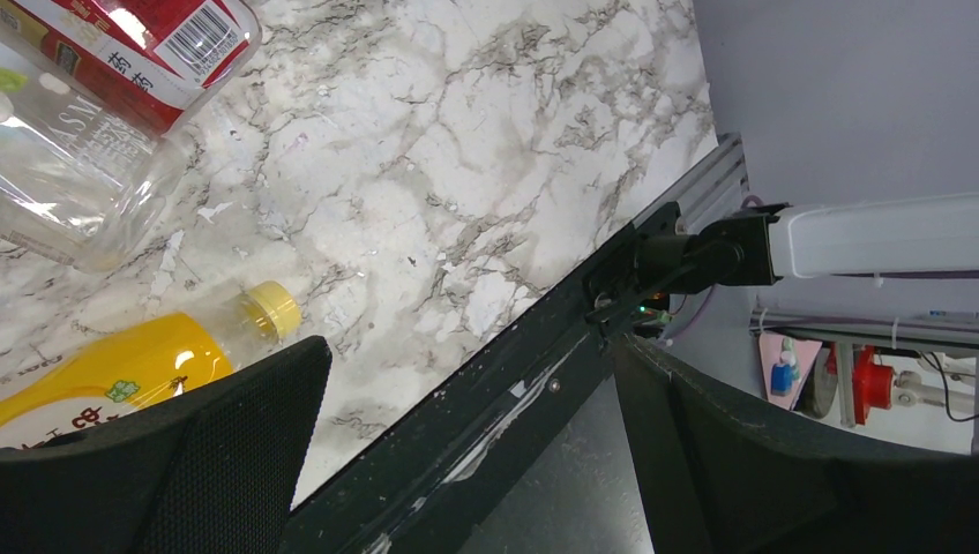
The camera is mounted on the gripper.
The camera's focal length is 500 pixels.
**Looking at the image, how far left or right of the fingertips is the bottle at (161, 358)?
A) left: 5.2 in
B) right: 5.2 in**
A

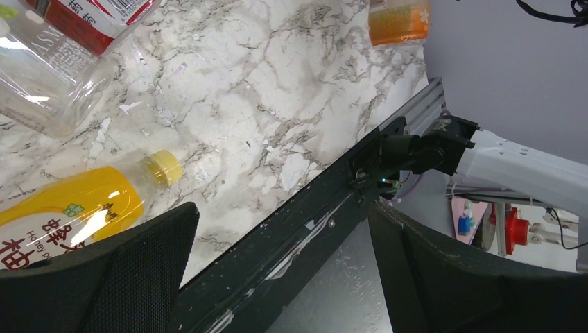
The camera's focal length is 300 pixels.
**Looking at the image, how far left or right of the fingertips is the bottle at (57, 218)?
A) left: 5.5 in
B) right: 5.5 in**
A

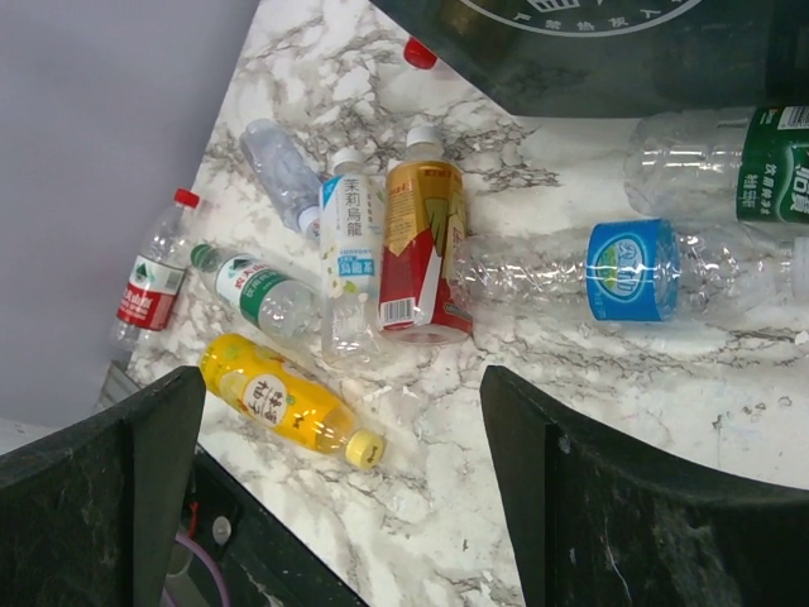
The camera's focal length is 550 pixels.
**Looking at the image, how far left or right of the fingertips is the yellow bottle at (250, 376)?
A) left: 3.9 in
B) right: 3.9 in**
A

